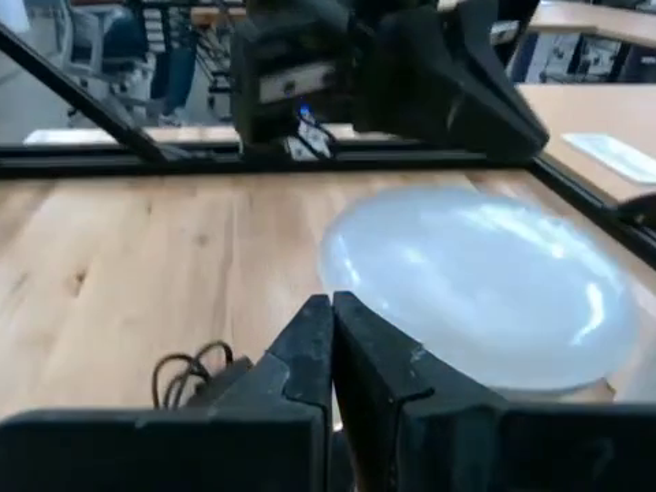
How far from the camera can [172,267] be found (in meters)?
0.393

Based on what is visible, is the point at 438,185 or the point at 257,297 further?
the point at 438,185

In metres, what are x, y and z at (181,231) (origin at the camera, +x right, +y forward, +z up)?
(-0.151, 0.441, 0.015)

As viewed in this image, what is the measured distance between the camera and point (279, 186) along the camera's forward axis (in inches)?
21.18

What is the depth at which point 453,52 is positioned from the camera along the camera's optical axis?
0.201 metres

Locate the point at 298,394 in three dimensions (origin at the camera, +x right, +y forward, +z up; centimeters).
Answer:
(-0.4, 6.1, -2.1)

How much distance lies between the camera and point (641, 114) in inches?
35.22

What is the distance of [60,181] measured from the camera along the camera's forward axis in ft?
1.687

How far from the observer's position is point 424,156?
597 millimetres

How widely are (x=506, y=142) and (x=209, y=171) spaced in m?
0.431

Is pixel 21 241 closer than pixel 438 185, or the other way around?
pixel 21 241

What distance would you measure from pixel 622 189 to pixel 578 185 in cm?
9.6

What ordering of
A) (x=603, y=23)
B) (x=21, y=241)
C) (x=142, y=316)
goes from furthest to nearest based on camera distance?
(x=603, y=23) → (x=21, y=241) → (x=142, y=316)

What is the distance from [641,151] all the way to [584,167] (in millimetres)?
144

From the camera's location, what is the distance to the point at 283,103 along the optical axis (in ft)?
0.638

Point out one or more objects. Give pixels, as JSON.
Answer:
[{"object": "white plate", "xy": [481, 289]}]

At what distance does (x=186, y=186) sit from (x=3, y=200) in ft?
0.676

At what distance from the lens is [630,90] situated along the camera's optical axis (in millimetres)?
1055
